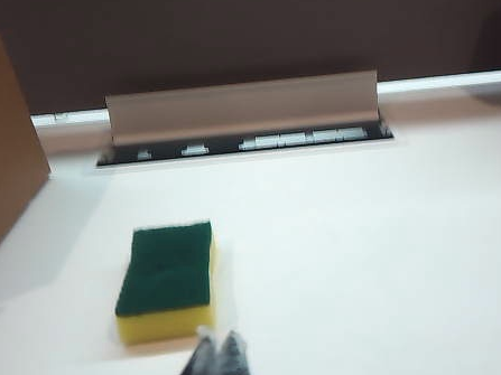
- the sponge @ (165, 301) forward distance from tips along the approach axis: 0.196 metres
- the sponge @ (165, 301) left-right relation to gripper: Left
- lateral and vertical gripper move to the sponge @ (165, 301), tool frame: 0.072 metres to the left, 0.214 metres down
